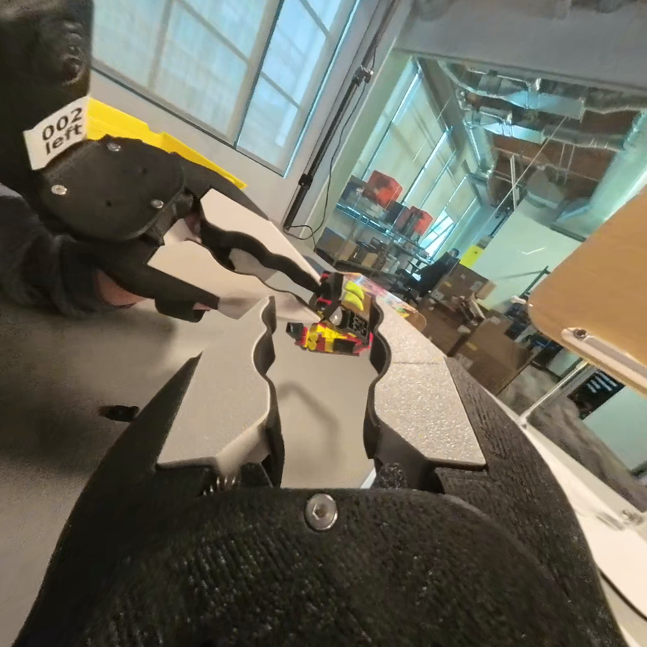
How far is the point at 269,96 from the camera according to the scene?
276.0 cm

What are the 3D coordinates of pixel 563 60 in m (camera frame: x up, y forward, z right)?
(2.011, 2.072, 1.836)

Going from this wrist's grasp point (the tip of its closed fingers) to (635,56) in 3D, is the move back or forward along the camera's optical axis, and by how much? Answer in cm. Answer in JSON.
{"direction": "forward", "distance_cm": 170.0}

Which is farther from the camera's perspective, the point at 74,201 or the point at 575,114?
the point at 575,114

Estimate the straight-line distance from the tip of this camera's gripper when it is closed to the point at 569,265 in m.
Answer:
0.387

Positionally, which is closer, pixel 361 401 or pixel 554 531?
pixel 554 531

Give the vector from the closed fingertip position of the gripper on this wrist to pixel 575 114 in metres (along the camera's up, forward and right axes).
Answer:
(2.109, 2.603, 2.558)

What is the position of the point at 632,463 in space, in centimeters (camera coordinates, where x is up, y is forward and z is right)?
(-148.5, 287.8, 327.5)

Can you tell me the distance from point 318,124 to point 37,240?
381.5 centimetres

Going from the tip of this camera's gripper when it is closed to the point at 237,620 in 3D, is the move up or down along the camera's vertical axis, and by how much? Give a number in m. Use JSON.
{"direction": "down", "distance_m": 0.056}

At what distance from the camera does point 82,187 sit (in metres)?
0.139

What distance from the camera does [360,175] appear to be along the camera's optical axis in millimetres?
4228

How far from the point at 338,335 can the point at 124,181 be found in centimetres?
15.9

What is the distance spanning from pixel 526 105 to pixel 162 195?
4.326 metres

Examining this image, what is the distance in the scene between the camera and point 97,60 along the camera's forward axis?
74.25 inches

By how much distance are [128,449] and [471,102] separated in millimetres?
5061

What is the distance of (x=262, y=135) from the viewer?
2.946m

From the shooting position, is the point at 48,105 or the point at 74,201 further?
the point at 74,201

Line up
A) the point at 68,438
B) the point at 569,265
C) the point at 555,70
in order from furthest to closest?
the point at 555,70 > the point at 569,265 > the point at 68,438

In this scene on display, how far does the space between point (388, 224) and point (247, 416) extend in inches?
186.04

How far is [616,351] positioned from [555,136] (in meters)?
4.659

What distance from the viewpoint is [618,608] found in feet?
0.725

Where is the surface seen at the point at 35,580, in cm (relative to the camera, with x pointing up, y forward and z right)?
(-9.0, 9.6, -10.1)

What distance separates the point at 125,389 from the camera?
0.170 metres

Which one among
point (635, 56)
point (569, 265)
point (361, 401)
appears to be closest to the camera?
point (361, 401)

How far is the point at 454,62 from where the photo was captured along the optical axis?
2.598 meters

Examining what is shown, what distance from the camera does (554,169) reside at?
438.6 cm
